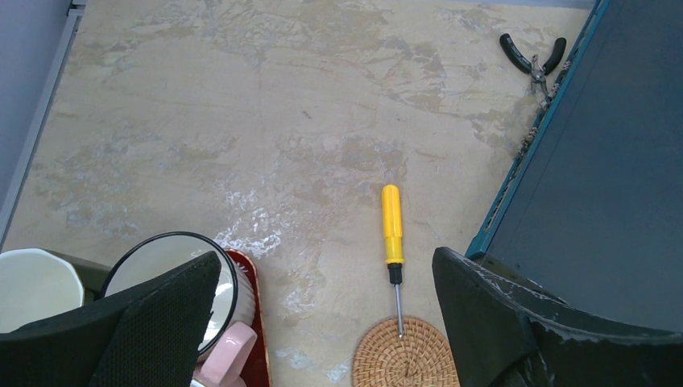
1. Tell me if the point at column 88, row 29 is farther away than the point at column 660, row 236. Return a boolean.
true
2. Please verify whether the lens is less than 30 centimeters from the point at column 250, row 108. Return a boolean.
false
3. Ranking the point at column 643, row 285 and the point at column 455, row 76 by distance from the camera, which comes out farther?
the point at column 455, row 76
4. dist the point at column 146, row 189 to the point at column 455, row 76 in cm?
37.4 centimeters
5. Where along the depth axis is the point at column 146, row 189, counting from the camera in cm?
35.4 centimeters
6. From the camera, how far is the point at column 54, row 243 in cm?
33.2 centimeters
